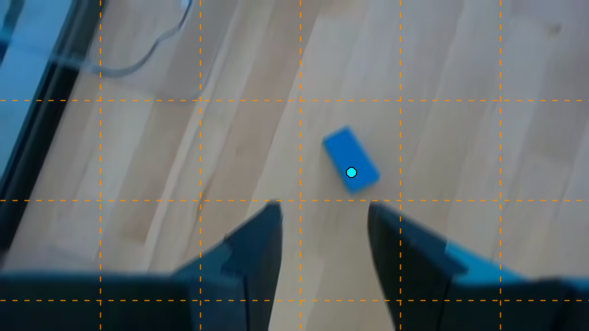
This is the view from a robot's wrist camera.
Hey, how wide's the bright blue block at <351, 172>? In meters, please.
0.034 meters
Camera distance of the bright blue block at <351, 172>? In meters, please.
0.292 meters
